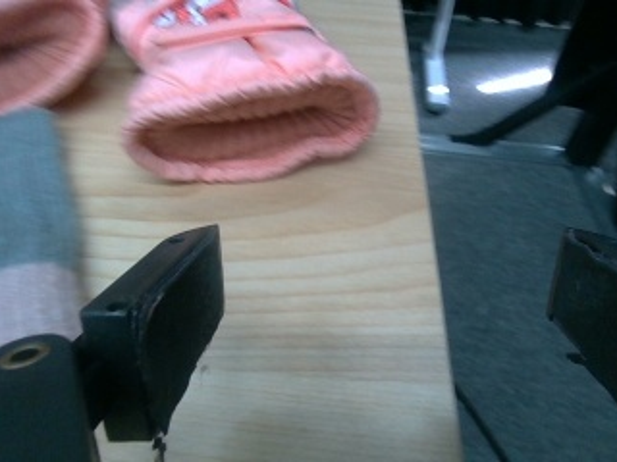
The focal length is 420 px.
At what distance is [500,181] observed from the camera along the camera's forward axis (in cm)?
109.4

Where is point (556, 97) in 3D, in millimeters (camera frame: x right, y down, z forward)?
(649, -352, 1041)

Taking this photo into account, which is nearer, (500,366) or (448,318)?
(500,366)

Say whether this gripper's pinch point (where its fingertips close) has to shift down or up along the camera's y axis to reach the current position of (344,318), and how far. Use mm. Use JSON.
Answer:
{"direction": "down", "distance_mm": 22}

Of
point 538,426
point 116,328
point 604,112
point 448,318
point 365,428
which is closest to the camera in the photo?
point 116,328

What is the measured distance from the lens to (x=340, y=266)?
0.152 metres

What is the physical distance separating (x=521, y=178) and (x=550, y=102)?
8.17 inches

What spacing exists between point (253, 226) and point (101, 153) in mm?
86

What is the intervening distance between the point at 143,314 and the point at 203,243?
0.025 meters

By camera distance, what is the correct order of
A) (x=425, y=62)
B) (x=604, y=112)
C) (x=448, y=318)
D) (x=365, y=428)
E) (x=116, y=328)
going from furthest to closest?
(x=425, y=62) > (x=604, y=112) > (x=448, y=318) > (x=365, y=428) > (x=116, y=328)

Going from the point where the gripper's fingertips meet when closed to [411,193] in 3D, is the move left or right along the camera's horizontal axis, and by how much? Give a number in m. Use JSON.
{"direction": "right", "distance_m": 0.027}

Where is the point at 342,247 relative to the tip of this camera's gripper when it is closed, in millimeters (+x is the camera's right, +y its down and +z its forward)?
(-6, 0, 47)

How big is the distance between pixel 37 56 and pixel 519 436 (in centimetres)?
78.3

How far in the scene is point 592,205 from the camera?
1.040 metres

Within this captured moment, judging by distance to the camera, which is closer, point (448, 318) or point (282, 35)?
point (282, 35)

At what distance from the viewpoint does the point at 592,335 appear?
77 millimetres

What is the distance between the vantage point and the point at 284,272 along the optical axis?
0.151 meters

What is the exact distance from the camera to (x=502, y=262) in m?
0.901

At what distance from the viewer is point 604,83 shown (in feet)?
3.219

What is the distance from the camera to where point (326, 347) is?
13.1 centimetres

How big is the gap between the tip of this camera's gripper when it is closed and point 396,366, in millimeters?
39

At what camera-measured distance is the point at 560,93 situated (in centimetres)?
103.8

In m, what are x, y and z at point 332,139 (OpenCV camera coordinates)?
(0.011, -0.041, 0.187)

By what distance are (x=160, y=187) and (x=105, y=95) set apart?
0.088 m

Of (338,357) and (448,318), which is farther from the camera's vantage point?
(448,318)

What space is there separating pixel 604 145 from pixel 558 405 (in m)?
0.744

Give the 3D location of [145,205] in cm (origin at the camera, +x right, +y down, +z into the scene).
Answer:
(-6.5, -1.0, 17.4)
